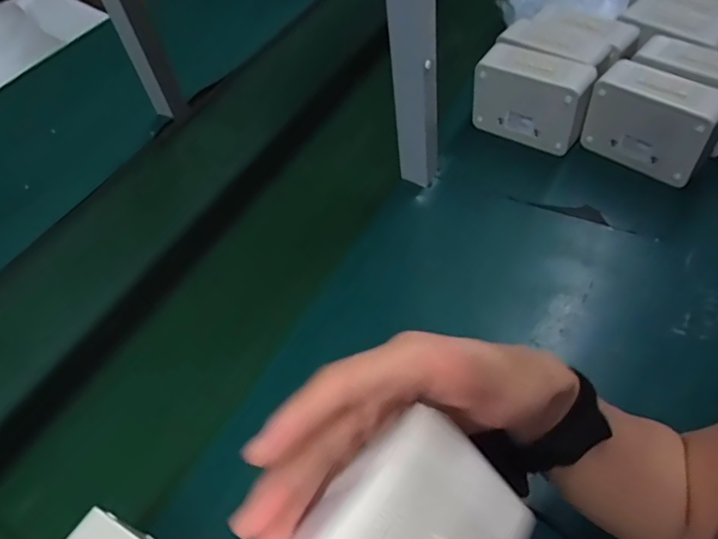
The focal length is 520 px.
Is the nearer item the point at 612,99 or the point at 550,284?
the point at 550,284

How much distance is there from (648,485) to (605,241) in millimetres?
300

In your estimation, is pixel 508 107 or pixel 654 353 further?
pixel 508 107

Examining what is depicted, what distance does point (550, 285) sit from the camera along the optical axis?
55.4 centimetres

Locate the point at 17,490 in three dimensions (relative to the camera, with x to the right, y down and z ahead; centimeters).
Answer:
(-40.8, 26.4, 62.0)

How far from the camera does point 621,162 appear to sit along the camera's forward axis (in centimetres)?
64.7

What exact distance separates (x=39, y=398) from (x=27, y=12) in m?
1.385

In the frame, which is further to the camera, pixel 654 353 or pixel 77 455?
pixel 77 455

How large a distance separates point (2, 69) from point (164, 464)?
4.965 ft

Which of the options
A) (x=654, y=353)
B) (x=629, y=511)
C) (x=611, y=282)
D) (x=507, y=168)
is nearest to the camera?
(x=629, y=511)

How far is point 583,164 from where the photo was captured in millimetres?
691

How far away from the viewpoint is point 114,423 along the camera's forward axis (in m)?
0.672

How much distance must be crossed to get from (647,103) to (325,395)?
578 millimetres

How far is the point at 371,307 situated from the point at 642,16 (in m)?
0.509

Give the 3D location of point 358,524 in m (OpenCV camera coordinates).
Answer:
(0.000, 0.081, 0.165)

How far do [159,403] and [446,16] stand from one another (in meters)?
0.795

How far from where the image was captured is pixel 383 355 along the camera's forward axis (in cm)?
21.1

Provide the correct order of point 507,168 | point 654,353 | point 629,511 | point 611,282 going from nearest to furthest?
point 629,511 < point 654,353 < point 611,282 < point 507,168

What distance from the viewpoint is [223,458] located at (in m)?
0.516

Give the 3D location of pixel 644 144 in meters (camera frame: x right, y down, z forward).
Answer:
(0.337, -0.147, 0.610)

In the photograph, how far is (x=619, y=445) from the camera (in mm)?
350

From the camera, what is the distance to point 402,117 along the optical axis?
0.608 meters

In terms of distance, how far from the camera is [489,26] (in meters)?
0.899
